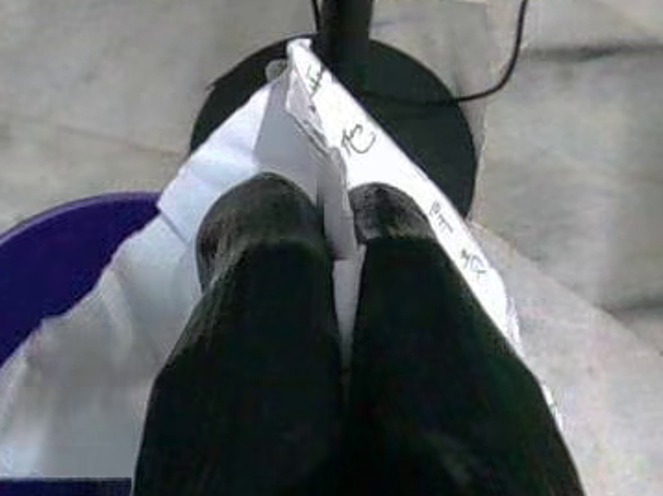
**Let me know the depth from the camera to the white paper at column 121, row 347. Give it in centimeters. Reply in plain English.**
The estimated depth of the white paper at column 121, row 347 from the camera is 11 cm.

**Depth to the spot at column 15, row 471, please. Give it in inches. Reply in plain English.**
The range from the camera to the spot at column 15, row 471 is 5 in.

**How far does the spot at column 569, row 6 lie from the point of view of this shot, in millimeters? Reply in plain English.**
The spot at column 569, row 6 lies at roughly 804 mm from the camera.

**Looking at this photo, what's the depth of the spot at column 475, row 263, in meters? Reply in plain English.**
The camera sees the spot at column 475, row 263 at a depth of 0.12 m.

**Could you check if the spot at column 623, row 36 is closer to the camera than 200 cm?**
Yep.

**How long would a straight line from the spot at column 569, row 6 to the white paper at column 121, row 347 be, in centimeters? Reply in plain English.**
Between the spot at column 569, row 6 and the white paper at column 121, row 347, the distance is 79 cm.

